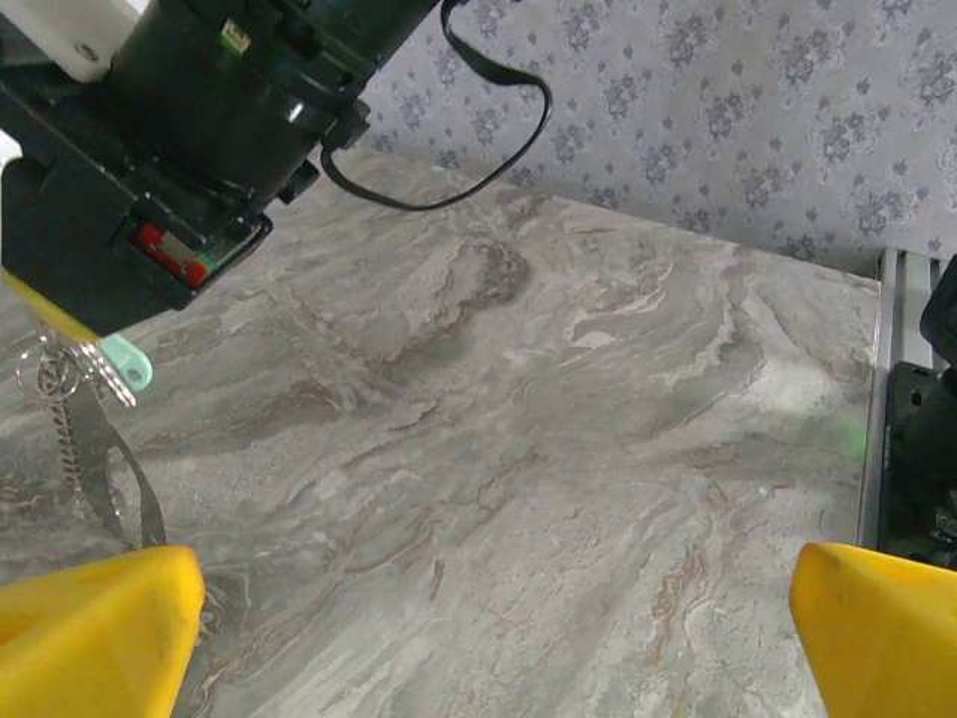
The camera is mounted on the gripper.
Query: How far apart are the jaw tips and the aluminium rail at column 878, row 403, in cm? Format: JSON
Result: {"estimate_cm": 43.9}
